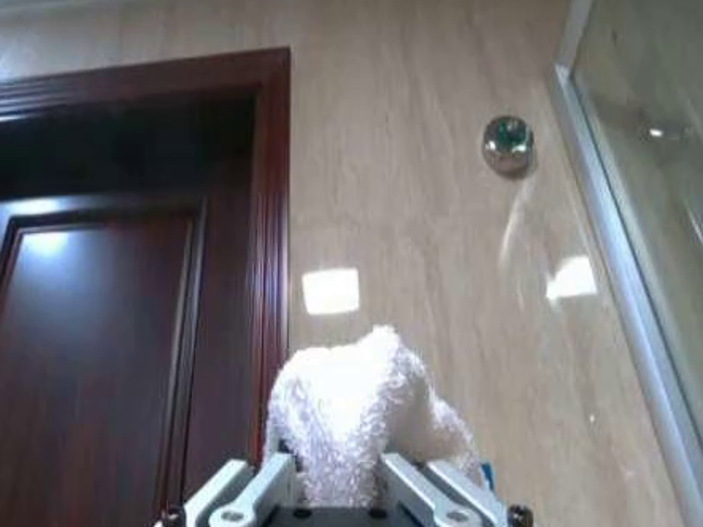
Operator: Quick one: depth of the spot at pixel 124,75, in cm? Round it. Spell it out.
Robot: one hundred seven centimetres
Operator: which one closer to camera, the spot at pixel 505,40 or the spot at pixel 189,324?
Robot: the spot at pixel 189,324
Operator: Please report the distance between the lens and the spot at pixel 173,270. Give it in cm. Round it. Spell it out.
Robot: ninety-nine centimetres
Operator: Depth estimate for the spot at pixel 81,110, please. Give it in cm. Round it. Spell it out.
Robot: one hundred four centimetres
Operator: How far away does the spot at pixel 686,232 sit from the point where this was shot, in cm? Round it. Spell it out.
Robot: seventy-eight centimetres
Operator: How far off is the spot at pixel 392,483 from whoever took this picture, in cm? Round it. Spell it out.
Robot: seventeen centimetres
